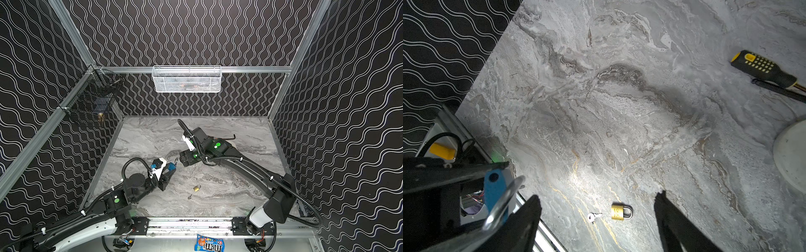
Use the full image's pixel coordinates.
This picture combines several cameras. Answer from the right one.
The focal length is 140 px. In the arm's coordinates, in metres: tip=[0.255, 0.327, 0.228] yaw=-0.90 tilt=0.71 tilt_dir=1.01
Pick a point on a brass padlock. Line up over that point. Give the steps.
Brass padlock: pixel (621, 211)
Going straight down, the gripper lands at: (624, 167)
Offset right in the picture: about -0.010 m
Offset up in the picture: about -0.078 m
Picture right, in the arm's axes = (cos(yaw), sin(yaw)) = (cos(-0.90), sin(-0.90)) = (0.622, -0.783)
Picture up, in the arm's axes = (-sin(yaw), cos(yaw)) = (0.783, 0.622)
Move = offset right * picture right + offset up * picture up = -0.010 * (0.622, -0.783) + (-0.078) * (0.783, 0.622) = (-0.067, -0.041) m
Goal = tip + move = (0.255, 0.327) + (-0.067, -0.041) = (0.188, 0.286) m
Length of the move = sqrt((-0.067)^2 + (-0.041)^2) = 0.079 m
Lined up already (within 0.02 m)? 0.079 >= 0.02, so no
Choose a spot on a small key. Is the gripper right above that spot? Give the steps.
Small key: pixel (594, 216)
Going straight down, the gripper lands at: (624, 167)
Offset right in the picture: about -0.068 m
Offset up in the picture: about -0.097 m
Picture right, in the arm's axes = (cos(yaw), sin(yaw)) = (cos(-0.90), sin(-0.90)) = (0.622, -0.783)
Picture up, in the arm's axes = (-sin(yaw), cos(yaw)) = (0.783, 0.622)
Move = offset right * picture right + offset up * picture up = -0.068 * (0.622, -0.783) + (-0.097) * (0.783, 0.622) = (-0.118, -0.007) m
Goal = tip + move = (0.255, 0.327) + (-0.118, -0.007) = (0.137, 0.320) m
Length of the move = sqrt((-0.118)^2 + (-0.007)^2) = 0.118 m
Lined up (within 0.02 m)? 0.118 >= 0.02, so no
